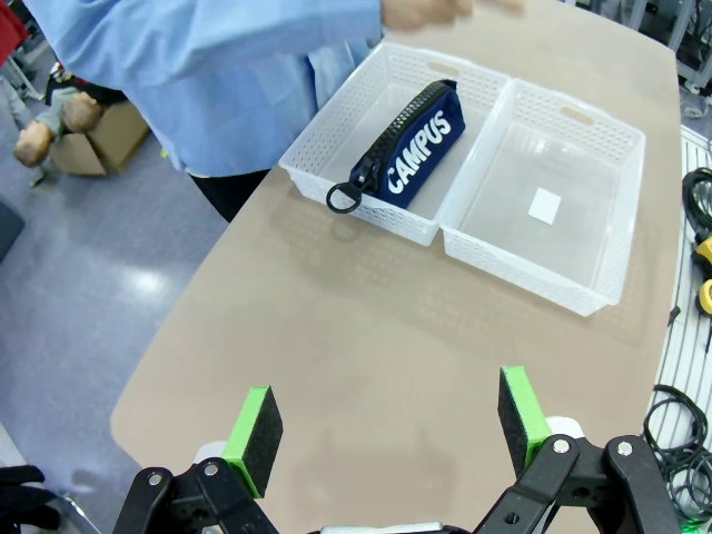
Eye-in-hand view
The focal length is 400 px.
Operator: Point (38, 272) is how far from point (225, 109) in centimetres? Round it. Return JSON.
Robot: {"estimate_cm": 204}
Operator: Of the two, point (9, 288) and point (63, 456), which is closest to the camera? Return JSON.
Robot: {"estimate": "point (63, 456)"}
Operator: I want the depth gap: how far behind point (290, 199) is point (38, 272) in centimetres? Round it. Return JSON.
Robot: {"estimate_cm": 121}
Operator: Compared with point (38, 472), is point (199, 347) closer to the camera? Return JSON.
Robot: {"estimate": true}
Operator: Please report the distance between the lens and point (225, 109). I need it in centimetres. Round it. Return JSON.
Robot: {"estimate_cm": 52}
Operator: Determine the distance from point (63, 456) to point (38, 472). I need it in centimetres. Round it. Return JSON.
Robot: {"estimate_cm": 19}
Operator: how far is point (290, 199) from point (9, 288) in real life
I need it in centimetres. Round it. Return JSON.
Robot: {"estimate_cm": 231}
